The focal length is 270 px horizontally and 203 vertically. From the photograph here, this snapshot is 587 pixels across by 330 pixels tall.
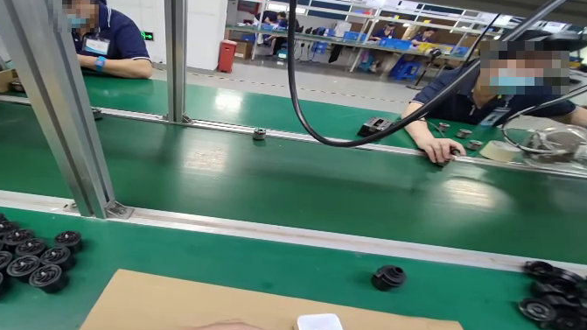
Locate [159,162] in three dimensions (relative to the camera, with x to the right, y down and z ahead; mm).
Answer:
(-300, -8, 567)

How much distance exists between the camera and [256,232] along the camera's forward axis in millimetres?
454

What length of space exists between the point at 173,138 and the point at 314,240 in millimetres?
476

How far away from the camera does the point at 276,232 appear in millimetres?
465

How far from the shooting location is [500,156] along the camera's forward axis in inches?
39.38

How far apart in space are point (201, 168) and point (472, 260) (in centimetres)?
56.3

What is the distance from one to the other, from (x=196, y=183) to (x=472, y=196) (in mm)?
732

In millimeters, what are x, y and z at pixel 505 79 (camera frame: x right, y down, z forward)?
(733, -403, 1076)

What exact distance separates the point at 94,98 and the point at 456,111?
5.064ft

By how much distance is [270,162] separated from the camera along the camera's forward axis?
71.6 cm

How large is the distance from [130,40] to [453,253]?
1.306 metres

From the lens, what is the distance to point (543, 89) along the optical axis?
999 mm

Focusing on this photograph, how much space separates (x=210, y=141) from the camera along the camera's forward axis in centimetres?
70.9

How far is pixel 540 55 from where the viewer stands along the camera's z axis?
3.163ft

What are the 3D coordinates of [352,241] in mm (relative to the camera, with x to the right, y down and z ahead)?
(94, 169, 491)

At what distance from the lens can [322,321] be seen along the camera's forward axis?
332 millimetres

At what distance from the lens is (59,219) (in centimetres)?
38.8
